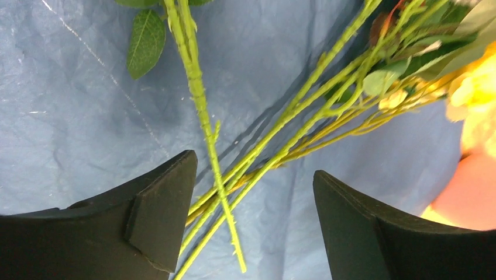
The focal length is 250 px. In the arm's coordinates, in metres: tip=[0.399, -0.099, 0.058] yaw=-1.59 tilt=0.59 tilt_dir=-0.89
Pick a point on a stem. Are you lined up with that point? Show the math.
Stem: at (188, 49)
Going straight down, the gripper lands at: (224, 141)
Error right in the image ≈ -0.020 m
Error up in the image ≈ 0.065 m
Image right, in the arm's axes = (cos(yaw), sin(yaw)) = (cos(-1.59), sin(-1.59)) = (-0.019, -1.000)
Image up, in the arm's axes = (-sin(yaw), cos(yaw)) = (1.000, -0.019)
Move = error right · image right + error up · image up = -0.020 · (-0.019, -1.000) + 0.065 · (1.000, -0.019) = (0.065, 0.019) m
Target = tip + move = (0.399, -0.099) + (0.065, 0.019) = (0.464, -0.080) m
Distance to move = √(0.065² + 0.019²) = 0.068 m
Lined up (within 0.02 m)? 0.068 ≥ 0.02, so no
